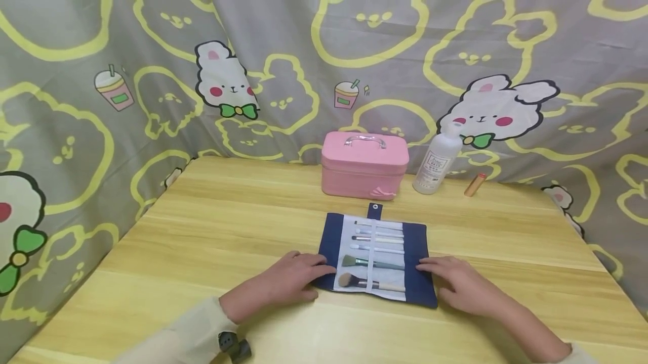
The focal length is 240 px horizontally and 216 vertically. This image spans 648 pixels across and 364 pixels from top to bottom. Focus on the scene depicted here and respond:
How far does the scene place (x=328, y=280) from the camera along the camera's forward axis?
1.447ft

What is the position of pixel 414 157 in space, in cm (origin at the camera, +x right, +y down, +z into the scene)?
(24.1, -7.3, 62.4)

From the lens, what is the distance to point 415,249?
491 mm

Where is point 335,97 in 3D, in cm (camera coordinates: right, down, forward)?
(2.7, -21.6, 53.9)

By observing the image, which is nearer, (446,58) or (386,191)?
(446,58)

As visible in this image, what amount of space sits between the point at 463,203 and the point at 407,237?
0.212m

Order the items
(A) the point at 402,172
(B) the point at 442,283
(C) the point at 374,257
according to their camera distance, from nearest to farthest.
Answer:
(B) the point at 442,283 < (C) the point at 374,257 < (A) the point at 402,172

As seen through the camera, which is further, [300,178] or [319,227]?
[300,178]

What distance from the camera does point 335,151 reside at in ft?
1.755

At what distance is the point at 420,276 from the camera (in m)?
0.445

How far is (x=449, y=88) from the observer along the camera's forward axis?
49.6 cm

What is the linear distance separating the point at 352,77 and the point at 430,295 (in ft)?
1.613

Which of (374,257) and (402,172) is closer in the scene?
(374,257)

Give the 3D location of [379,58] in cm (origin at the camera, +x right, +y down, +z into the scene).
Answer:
(10.9, -27.0, 45.9)

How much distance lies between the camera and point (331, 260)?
1.555 ft

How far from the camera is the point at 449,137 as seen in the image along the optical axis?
1.665 feet

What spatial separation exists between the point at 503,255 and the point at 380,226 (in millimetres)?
255

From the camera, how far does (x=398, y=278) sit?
1.462ft

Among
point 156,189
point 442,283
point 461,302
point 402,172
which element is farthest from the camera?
point 156,189

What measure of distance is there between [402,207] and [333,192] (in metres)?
0.177

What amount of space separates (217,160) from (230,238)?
31.1 cm

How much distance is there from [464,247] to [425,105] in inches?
13.85

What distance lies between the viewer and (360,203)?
0.581 m
